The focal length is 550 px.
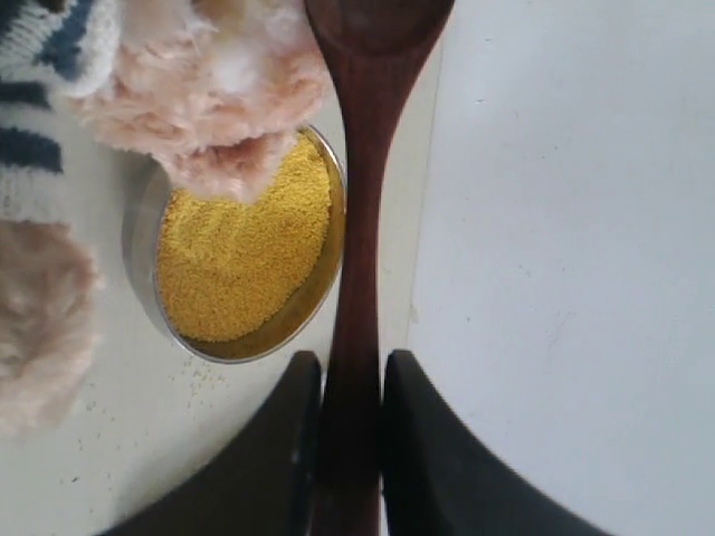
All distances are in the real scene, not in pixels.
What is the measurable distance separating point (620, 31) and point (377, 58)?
15.21 inches

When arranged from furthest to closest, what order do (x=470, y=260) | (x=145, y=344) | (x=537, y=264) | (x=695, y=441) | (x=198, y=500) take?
(x=470, y=260) > (x=537, y=264) > (x=695, y=441) > (x=145, y=344) > (x=198, y=500)

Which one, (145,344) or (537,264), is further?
(537,264)

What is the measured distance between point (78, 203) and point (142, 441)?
0.511 ft

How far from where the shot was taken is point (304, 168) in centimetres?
32.9

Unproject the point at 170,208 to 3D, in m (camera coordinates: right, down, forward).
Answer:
(-0.089, -0.017, 0.265)

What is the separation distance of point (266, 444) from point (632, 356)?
43.6cm

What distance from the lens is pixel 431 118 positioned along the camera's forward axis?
535 millimetres

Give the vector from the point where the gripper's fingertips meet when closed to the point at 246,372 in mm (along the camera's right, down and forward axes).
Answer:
(-79, 61, 283)

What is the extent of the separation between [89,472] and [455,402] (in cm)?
35.0

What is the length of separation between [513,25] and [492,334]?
0.278 metres

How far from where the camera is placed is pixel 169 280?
280mm

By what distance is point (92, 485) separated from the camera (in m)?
0.321

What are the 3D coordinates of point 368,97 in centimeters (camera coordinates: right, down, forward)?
(0.3, -3.1, 11.5)

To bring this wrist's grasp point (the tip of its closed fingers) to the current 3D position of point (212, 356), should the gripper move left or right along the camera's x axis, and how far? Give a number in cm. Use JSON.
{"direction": "left", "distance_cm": 7.3}

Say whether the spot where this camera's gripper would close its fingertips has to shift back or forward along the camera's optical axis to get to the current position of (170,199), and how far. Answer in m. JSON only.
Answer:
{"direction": "forward", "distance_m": 0.127}

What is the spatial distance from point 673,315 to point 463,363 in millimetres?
195

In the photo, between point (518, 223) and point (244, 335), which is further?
point (518, 223)

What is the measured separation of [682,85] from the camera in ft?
1.313

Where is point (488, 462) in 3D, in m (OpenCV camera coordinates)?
(0.018, 0.030, 0.076)

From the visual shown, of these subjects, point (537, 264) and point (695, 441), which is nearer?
point (695, 441)

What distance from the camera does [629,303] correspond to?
440mm

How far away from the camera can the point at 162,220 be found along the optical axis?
24.6 cm

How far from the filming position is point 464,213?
529 millimetres

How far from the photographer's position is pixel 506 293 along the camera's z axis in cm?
50.9

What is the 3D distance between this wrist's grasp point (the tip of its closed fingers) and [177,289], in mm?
189

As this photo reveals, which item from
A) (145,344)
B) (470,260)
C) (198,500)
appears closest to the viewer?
(198,500)
